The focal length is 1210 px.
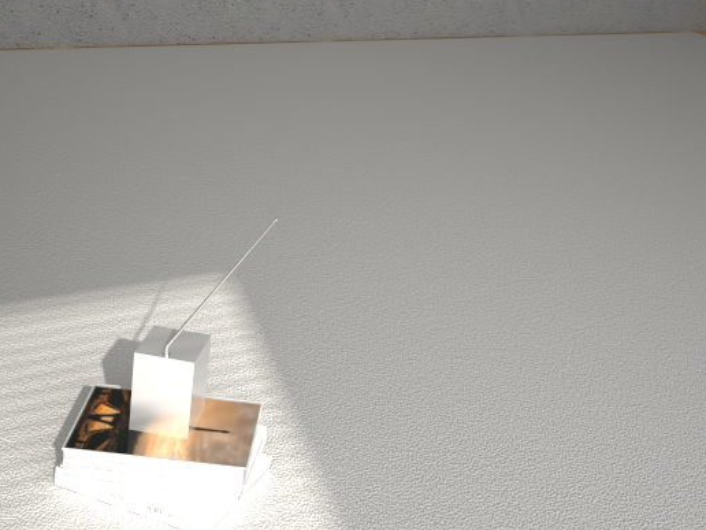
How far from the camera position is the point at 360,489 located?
195 cm

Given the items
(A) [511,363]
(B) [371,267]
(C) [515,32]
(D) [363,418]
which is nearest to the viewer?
(D) [363,418]

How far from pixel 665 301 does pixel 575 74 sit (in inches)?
78.6

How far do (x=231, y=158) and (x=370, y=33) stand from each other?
5.14 feet

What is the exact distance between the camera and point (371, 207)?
3053 millimetres

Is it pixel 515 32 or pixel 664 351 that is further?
pixel 515 32

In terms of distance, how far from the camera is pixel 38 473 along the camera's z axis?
6.27ft

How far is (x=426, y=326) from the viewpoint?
8.17 feet

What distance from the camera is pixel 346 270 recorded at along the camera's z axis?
269cm

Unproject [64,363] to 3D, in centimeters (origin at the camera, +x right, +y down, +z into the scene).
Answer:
(-51, 17, 221)

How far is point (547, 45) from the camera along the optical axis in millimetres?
4934

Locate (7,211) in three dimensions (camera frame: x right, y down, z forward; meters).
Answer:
(-0.77, -0.12, 2.78)

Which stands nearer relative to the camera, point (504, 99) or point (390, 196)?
point (390, 196)

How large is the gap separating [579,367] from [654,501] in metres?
0.44

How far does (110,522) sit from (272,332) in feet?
2.14

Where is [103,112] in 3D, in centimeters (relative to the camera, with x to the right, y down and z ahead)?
(-71, -43, 348)

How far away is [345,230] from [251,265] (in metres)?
0.32

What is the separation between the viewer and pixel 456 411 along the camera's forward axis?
220 cm

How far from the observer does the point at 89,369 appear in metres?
2.20

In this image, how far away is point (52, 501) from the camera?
185 centimetres

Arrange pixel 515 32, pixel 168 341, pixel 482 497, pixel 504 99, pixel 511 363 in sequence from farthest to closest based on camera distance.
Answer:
1. pixel 515 32
2. pixel 504 99
3. pixel 511 363
4. pixel 482 497
5. pixel 168 341

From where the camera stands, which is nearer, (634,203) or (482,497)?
(482,497)

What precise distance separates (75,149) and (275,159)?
0.52m
